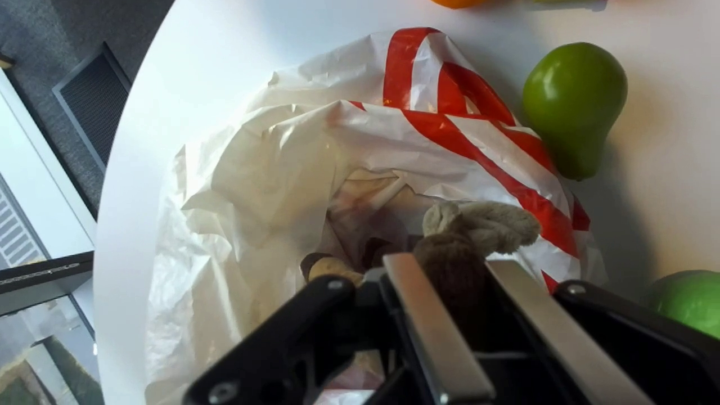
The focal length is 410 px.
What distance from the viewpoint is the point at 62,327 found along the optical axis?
134.8 cm

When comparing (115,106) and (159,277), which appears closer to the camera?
(159,277)

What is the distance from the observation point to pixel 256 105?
0.32m

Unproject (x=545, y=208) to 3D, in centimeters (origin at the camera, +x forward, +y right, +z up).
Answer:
(26.5, 11.8, -0.2)

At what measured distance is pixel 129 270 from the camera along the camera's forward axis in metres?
0.42

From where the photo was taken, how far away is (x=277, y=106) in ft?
0.97

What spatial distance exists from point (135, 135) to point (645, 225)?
460mm

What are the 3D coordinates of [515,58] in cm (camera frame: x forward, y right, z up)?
(33.1, 12.3, 11.7)

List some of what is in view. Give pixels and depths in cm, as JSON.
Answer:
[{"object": "pear", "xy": [576, 104], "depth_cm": 27.7}, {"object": "plastic bag", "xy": [259, 169], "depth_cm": 28.6}]

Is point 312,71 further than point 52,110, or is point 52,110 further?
point 52,110

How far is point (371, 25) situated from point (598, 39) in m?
0.18

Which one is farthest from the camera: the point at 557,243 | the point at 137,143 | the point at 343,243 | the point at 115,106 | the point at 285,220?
the point at 115,106

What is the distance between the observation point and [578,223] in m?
0.29

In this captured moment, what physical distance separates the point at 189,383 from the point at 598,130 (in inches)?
13.66

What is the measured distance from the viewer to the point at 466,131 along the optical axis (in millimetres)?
269

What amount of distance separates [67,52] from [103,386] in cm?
126.3

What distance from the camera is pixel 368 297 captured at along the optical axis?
0.398 ft

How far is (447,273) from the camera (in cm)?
12.5
